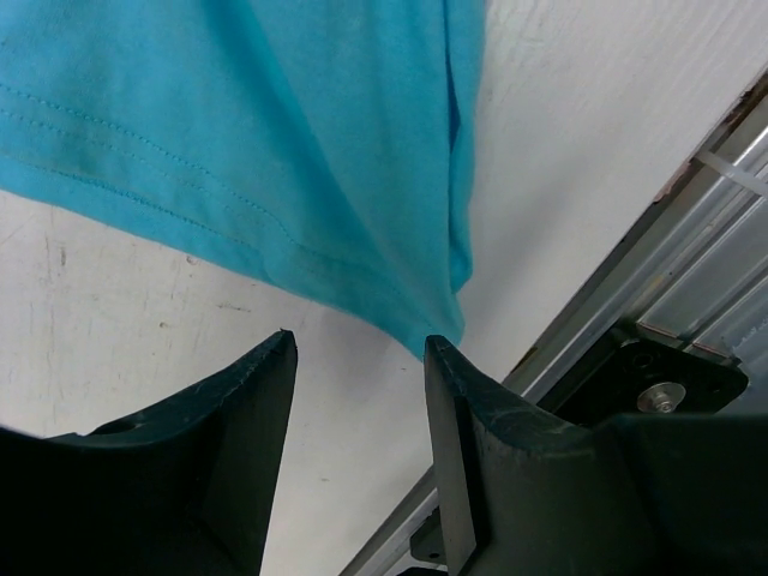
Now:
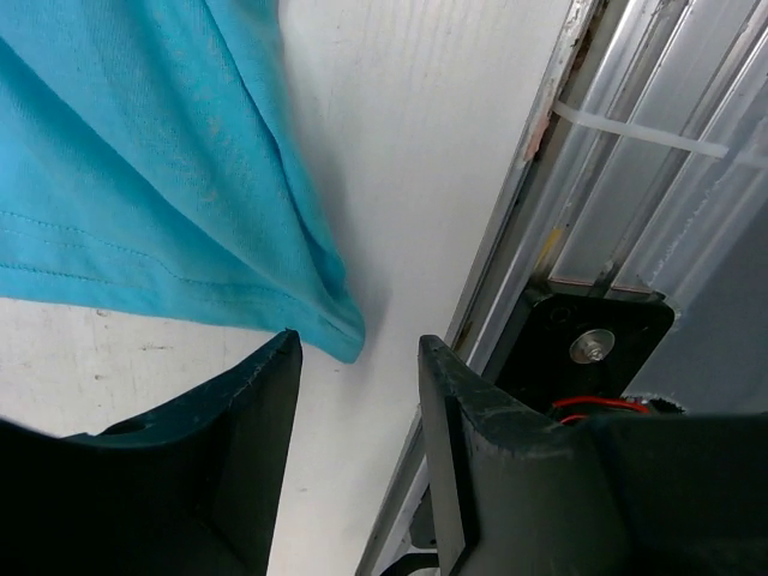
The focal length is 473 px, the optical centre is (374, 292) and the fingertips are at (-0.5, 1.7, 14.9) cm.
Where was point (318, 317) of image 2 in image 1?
[415, 313]
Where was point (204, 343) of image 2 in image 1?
[284, 314]
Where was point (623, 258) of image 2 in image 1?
[714, 318]
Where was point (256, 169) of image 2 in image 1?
[426, 149]
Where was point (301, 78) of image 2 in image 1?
[486, 66]
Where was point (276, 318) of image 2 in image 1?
[368, 304]
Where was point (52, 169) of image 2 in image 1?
[210, 103]
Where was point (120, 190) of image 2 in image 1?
[274, 141]
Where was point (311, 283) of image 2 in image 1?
[433, 277]
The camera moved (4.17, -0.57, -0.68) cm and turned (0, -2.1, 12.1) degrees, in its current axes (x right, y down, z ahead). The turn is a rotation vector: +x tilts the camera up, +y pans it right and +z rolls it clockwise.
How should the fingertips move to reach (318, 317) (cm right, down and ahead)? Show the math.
In image 1: (415, 313)
Lens distortion: small
Without the rotation = (415, 313) rotated by (0, 2.1, -12.1) degrees = (436, 302)
Shift in x = 436 − 318 = 118 px
Pixels from centre = 436 − 374 = 62 px
Depth = (focal length × move right − pixels from centre × move ahead) ÷ shift = (473 × 4.17 − 62 × (-0.68)) ÷ 118 = (1972.41 − (-42.16)) ÷ 118 = 2014.57 ÷ 118 = 17.1 cm
Right of the camera = (x − centre x) × depth ÷ focal length = (318 − 374) × 17.1 ÷ 473 = -2.0 cm
Down from the camera = (y − centre y) × depth ÷ focal length = (317 − 292) × 17.1 ÷ 473 = 0.9 cm
From the fingertips = (right, down, depth) − fingertips = (-2.0, 0.9, 17.1) − (-0.5, 1.7, 14.9) = (-1.5, -0.8, 2.2) cm
If I closed now, would that point be between the fingertips? no
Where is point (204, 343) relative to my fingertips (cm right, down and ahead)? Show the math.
In image 1: (284, 314)
Lens distortion: small
Without the rotation = (284, 314) rotated by (0, 2.1, -12.1) degrees = (308, 330)
Shift in x = 308 − 204 = 104 px
Pixels from centre = 308 − 374 = -66 px
Depth = (focal length × move right − pixels from centre × move ahead) ÷ shift = (473 × 4.17 − (-66) × (-0.68)) ÷ 104 = (1972.41 − 44.88) ÷ 104 = 1927.53 ÷ 104 = 18.5 cm
Right of the camera = (x − centre x) × depth ÷ focal length = (204 − 374) × 18.5 ÷ 473 = -6.6 cm
Down from the camera = (y − centre y) × depth ÷ focal length = (343 − 292) × 18.5 ÷ 473 = 2.0 cm
From the fingertips = (right, down, depth) − fingertips = (-6.6, 2.0, 18.5) − (-0.5, 1.7, 14.9) = (-6.1, 0.3, 3.6) cm
If I closed now, would that point be between the fingertips? no
